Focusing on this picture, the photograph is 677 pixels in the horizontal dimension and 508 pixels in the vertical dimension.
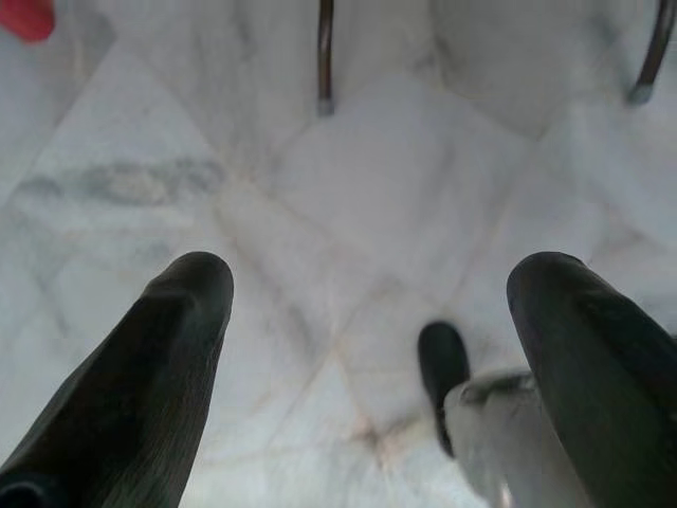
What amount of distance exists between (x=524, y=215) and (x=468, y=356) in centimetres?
21.6

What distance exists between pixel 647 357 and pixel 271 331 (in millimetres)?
602

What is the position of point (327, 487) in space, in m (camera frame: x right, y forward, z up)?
(-0.021, 0.606, -0.328)

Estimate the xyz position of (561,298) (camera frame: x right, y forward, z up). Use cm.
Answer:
(4.2, 8.2, -0.8)

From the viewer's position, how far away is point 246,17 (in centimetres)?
69.4

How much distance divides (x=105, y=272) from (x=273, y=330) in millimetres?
289

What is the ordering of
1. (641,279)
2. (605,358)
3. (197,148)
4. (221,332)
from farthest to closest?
(197,148), (641,279), (221,332), (605,358)

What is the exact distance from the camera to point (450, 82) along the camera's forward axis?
646mm

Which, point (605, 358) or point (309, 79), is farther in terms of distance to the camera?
point (309, 79)

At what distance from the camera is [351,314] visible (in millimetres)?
627

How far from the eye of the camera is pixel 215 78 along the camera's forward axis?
2.256ft

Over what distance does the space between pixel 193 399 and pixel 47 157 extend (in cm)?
82.4

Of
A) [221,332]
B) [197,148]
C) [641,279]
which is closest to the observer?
[221,332]

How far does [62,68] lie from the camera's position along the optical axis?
2.497 feet

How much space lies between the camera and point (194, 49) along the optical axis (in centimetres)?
70.2

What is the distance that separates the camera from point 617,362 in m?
0.064

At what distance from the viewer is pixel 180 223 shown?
667 mm

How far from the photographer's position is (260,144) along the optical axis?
66.3 centimetres

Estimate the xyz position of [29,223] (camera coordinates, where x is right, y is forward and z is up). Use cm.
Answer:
(-51.7, 70.4, 5.2)

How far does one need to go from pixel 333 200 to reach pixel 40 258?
488 mm

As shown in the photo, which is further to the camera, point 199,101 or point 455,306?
point 199,101

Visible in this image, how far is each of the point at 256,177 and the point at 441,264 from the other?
307 mm

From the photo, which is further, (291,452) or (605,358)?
(291,452)
